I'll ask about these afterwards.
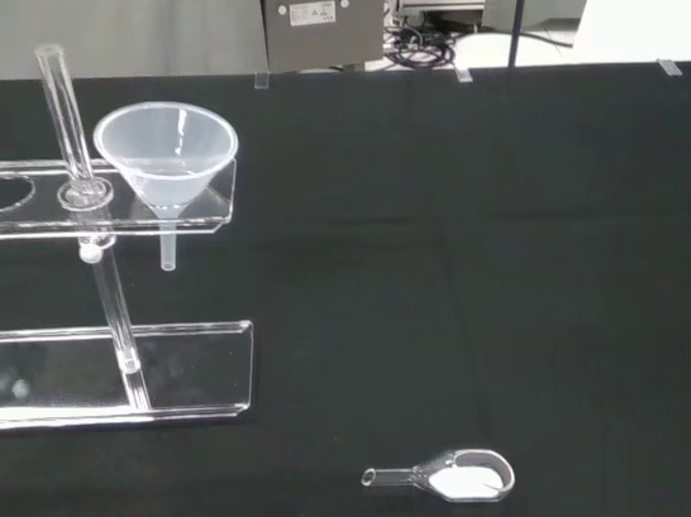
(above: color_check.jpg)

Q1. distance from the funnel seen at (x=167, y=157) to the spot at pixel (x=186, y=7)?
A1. Roughly 56.5 in.

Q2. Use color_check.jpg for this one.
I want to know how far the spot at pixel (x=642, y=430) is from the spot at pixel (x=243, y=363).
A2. Roughly 12.5 in.

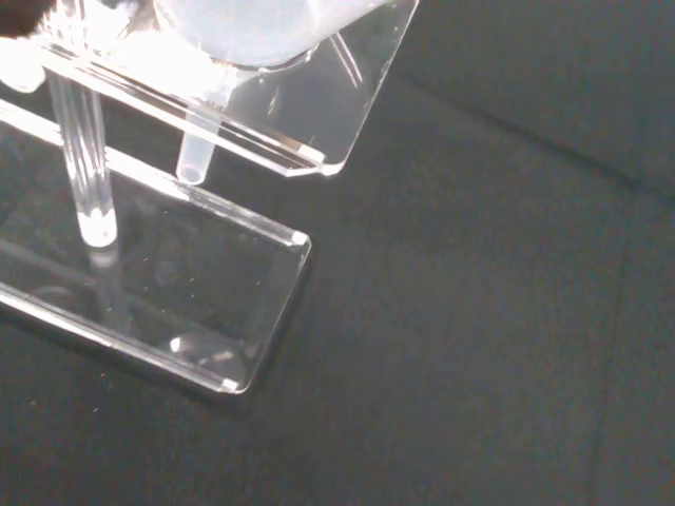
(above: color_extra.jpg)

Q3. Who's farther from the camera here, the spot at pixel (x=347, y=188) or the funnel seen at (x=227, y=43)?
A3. The spot at pixel (x=347, y=188).

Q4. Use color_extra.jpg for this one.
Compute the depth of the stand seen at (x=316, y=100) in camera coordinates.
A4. Roughly 6.5 in.

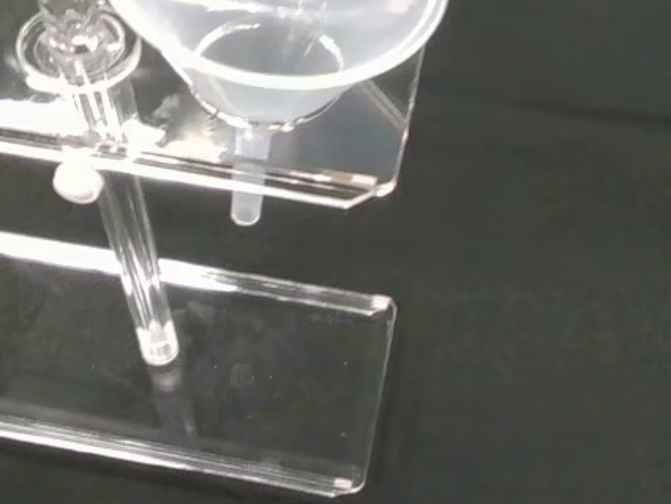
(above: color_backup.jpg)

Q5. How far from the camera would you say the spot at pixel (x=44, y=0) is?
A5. Roughly 10.5 in.

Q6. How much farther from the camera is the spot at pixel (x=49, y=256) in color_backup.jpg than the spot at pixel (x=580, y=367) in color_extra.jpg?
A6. 3.6 in.

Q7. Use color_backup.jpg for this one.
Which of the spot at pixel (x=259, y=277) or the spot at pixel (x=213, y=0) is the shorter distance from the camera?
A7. The spot at pixel (x=213, y=0).

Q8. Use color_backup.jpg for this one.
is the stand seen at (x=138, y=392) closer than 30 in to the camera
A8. Yes.

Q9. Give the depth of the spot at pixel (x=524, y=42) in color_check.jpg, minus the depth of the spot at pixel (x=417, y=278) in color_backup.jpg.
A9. 71.7 in.

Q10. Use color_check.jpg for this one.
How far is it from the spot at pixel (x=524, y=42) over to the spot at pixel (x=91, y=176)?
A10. Roughly 78.4 in.

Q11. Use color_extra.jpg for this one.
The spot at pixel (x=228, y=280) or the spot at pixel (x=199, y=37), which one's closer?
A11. The spot at pixel (x=199, y=37).

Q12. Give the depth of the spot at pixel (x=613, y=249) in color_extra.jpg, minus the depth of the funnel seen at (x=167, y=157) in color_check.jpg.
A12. -4.2 in.

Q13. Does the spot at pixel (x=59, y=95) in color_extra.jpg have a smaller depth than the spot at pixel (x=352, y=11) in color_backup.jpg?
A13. Yes.

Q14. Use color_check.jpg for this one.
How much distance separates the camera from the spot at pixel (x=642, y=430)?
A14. Roughly 23.8 in.

